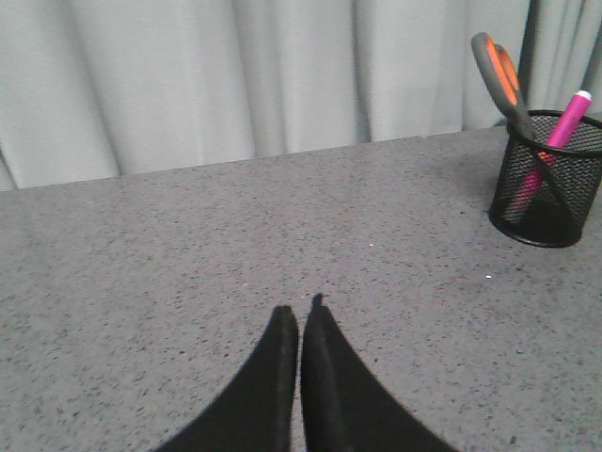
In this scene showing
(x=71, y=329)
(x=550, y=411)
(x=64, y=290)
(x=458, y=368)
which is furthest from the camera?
(x=64, y=290)

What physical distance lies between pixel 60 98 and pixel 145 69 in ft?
0.292

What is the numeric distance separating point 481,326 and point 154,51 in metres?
0.406

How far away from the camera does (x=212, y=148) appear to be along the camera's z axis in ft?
1.773

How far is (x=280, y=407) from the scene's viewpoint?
71 millimetres

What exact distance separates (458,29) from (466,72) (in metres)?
0.076

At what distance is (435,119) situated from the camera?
611 millimetres

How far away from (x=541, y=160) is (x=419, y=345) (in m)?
0.183

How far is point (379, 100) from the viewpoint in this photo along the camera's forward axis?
1.910 ft

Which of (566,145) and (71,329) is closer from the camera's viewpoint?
(71,329)

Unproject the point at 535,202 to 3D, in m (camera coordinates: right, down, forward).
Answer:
(0.202, -0.004, 0.404)

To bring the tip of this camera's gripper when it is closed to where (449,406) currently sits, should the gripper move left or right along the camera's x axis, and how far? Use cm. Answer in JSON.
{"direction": "right", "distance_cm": 9.1}

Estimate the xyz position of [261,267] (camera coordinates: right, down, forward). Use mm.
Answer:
(-35, 52, 397)

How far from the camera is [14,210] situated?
1.556ft

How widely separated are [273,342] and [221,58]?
439 mm

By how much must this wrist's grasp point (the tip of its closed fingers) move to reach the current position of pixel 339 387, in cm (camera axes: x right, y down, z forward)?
(0.7, -0.3, -4.0)

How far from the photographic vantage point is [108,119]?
1.724 feet

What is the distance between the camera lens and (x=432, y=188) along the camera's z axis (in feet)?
1.651

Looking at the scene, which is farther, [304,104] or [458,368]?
[304,104]

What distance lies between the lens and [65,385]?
0.303 m

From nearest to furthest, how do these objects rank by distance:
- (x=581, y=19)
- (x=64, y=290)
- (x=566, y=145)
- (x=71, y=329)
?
1. (x=71, y=329)
2. (x=64, y=290)
3. (x=566, y=145)
4. (x=581, y=19)

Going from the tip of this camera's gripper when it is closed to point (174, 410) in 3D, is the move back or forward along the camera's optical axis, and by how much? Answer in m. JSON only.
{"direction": "forward", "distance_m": 0.171}

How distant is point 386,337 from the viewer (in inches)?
13.09

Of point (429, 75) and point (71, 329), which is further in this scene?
point (429, 75)

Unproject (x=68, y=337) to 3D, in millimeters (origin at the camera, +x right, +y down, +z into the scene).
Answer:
(-167, 93, 335)

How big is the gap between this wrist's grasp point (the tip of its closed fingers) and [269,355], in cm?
3.1

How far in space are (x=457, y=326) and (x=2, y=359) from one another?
0.320 meters
